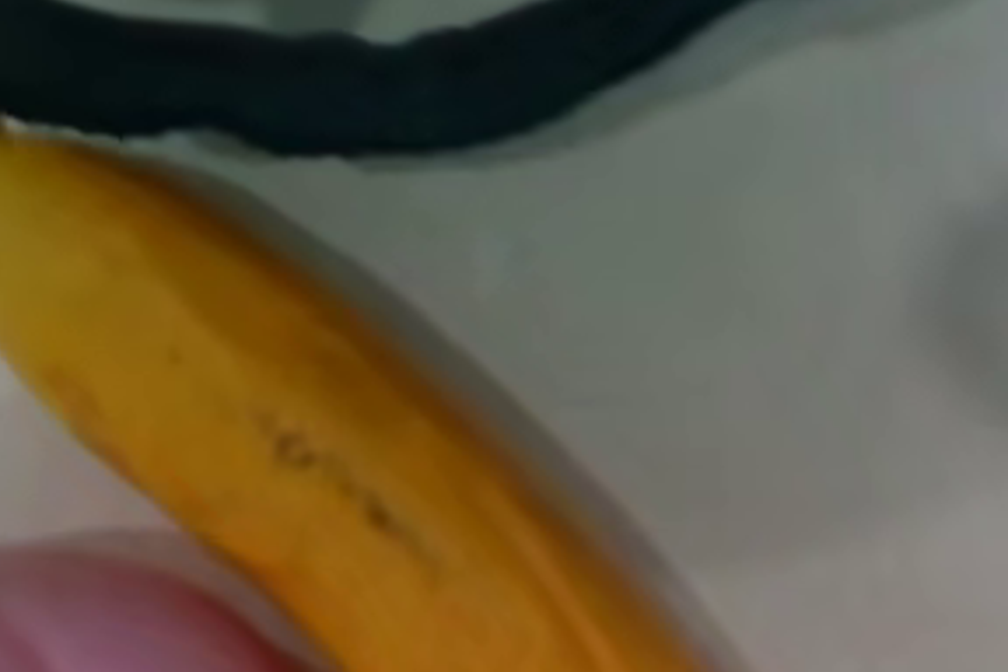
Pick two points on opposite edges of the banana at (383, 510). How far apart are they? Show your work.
Real size ~ 3.0 cm
Edge pixels: (281, 607), (474, 425)
Size in the image = sqrt((474 - 281)**2 + (607 - 425)**2) = 265 px
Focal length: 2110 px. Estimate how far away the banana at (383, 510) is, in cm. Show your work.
Distance from the camera = focal length * real size / size in the image = 2110 * 3.0 / 265 = 23.9 cm
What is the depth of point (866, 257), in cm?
26.4
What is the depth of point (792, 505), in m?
0.260
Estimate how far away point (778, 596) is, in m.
0.258
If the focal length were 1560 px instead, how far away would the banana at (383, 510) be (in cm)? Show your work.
Distance from the camera = focal length * real size / size in the image = 1560 * 3.0 / 265 = 17.7 cm
